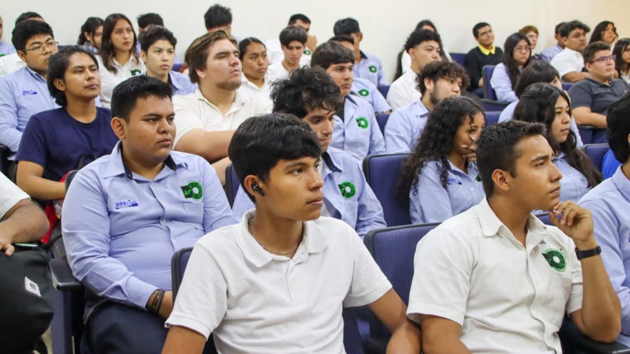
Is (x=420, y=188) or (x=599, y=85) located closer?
(x=420, y=188)

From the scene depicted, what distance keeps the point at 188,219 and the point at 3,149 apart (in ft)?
4.85

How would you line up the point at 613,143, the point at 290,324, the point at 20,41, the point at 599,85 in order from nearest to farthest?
the point at 290,324, the point at 613,143, the point at 20,41, the point at 599,85

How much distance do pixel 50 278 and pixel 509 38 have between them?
498 cm

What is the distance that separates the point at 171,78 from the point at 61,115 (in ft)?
4.40

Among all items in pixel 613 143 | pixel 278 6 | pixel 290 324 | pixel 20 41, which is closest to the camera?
pixel 290 324

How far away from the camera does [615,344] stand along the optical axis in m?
1.59

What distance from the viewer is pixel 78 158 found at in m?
2.75

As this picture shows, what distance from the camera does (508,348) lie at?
156 cm

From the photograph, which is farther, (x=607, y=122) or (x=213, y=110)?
(x=213, y=110)

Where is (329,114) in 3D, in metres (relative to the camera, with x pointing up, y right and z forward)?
(0.22, 0.05, 2.32)

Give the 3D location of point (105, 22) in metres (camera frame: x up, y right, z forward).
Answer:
(1.05, -1.43, 4.48)

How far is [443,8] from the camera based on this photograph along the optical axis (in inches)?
290

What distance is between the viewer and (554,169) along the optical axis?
1.68 m

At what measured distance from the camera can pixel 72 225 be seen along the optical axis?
1931mm

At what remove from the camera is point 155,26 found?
4.17 metres

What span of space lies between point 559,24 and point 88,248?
702 cm

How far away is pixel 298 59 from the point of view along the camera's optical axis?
5.15 meters

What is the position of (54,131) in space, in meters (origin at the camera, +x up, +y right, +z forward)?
(0.19, -1.08, 2.72)

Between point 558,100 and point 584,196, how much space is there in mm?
979

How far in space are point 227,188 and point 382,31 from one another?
4972mm

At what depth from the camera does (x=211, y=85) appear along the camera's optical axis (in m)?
3.15
